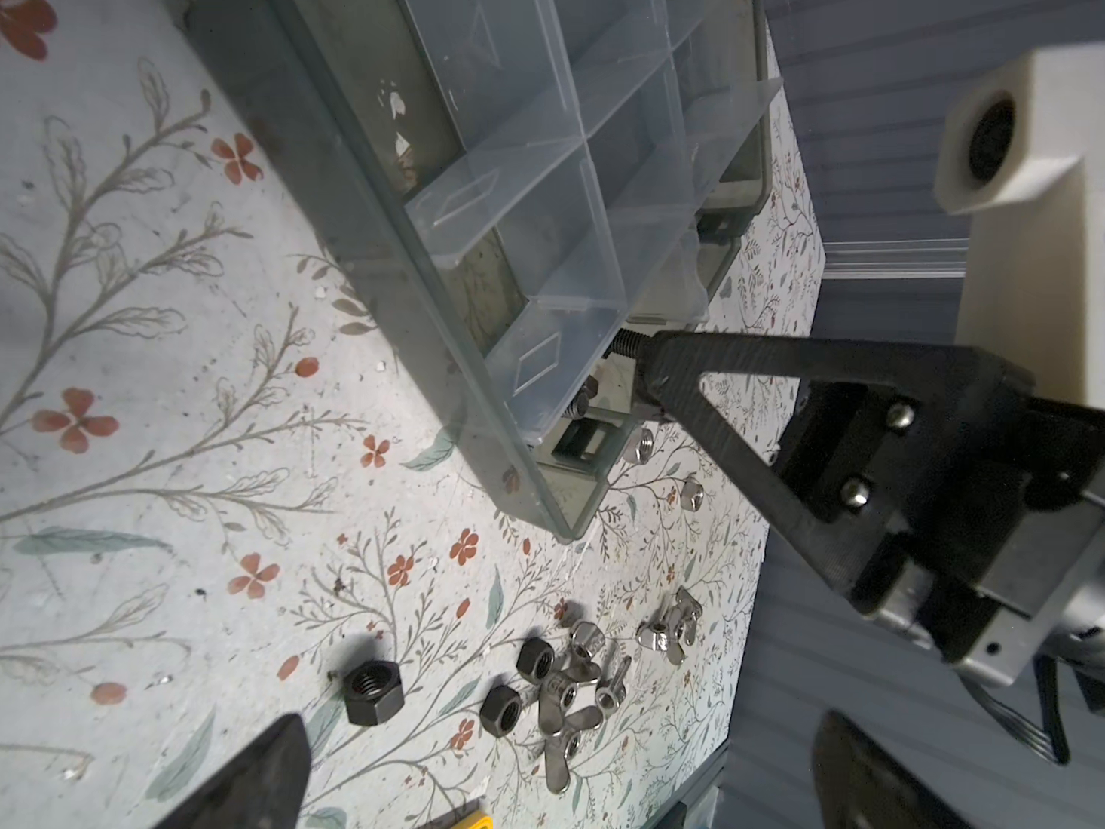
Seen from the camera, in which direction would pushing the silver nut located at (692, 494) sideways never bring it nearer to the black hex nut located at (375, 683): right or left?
Right.

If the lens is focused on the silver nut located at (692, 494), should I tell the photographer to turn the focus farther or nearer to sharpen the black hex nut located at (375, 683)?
Nearer.

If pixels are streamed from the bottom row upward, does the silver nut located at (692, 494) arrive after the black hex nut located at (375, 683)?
Yes.

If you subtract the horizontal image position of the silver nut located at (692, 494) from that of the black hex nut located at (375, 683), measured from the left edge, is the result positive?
No.

